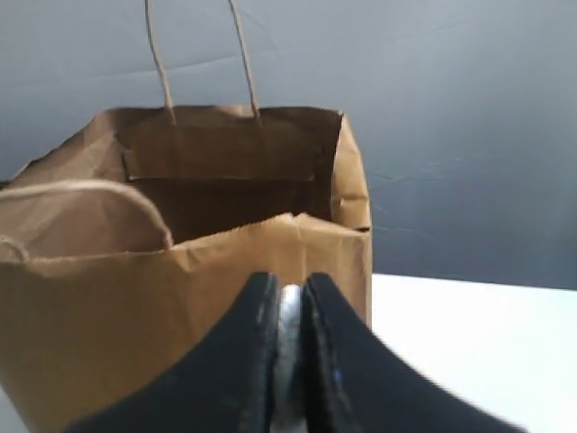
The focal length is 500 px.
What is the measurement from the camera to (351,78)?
2.211 ft

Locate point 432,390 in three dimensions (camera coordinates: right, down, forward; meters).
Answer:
(0.019, 0.023, 0.070)

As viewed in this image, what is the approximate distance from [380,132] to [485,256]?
285 mm

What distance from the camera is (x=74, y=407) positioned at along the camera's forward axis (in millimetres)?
289

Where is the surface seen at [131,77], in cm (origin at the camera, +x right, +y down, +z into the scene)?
(-23.0, -20.4, 73.1)

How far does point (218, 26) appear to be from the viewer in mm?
662

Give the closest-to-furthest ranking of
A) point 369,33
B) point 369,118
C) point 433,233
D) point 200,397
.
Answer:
point 200,397, point 369,33, point 369,118, point 433,233

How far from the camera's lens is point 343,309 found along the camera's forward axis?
3.88 inches

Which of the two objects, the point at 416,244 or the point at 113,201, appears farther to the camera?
the point at 416,244

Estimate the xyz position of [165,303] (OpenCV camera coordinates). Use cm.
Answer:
(-5.9, 4.2, 24.4)

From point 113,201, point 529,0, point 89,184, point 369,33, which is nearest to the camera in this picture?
point 89,184

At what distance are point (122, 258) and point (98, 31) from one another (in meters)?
0.57

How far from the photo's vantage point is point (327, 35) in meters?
0.64

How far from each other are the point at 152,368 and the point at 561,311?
411 mm

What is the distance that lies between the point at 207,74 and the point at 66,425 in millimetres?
522

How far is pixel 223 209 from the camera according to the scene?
1.373ft

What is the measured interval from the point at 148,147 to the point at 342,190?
172 millimetres

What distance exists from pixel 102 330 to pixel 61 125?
0.65m

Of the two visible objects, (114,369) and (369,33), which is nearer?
(114,369)

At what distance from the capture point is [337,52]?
25.82 inches

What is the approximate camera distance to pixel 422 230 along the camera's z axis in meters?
0.82

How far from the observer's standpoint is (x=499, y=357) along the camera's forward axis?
47.3 cm

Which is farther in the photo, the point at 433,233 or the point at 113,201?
the point at 433,233
